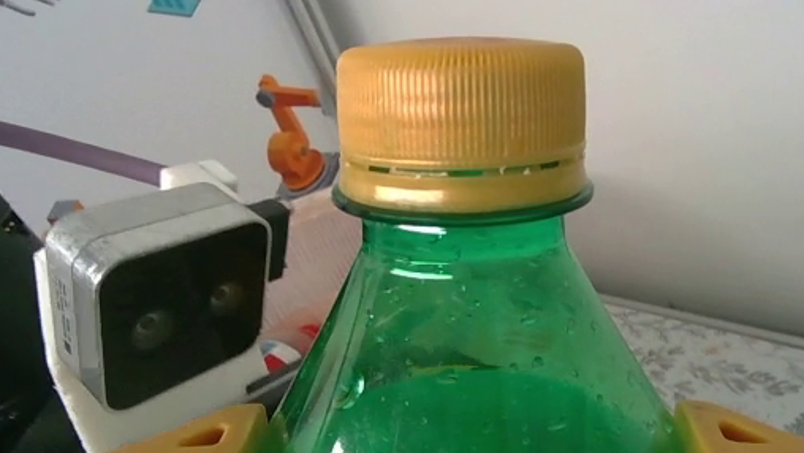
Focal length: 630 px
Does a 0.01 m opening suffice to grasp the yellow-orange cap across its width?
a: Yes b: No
b
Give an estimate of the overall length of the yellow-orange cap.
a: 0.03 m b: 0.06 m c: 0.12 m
a
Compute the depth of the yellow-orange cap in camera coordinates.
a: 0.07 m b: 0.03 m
a
